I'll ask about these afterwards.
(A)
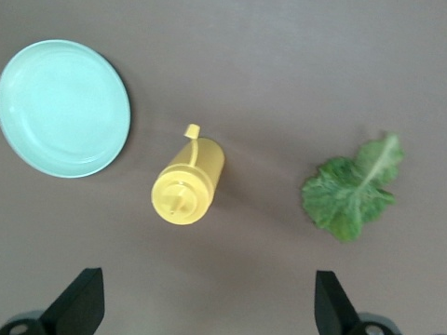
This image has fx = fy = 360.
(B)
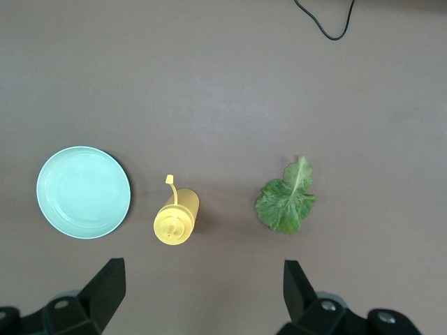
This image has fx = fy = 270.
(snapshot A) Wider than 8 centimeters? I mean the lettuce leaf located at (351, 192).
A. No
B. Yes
B
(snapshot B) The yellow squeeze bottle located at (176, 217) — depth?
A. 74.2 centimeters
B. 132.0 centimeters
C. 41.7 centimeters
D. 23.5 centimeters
C
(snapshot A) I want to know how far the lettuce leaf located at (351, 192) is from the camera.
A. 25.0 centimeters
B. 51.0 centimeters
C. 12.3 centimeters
B
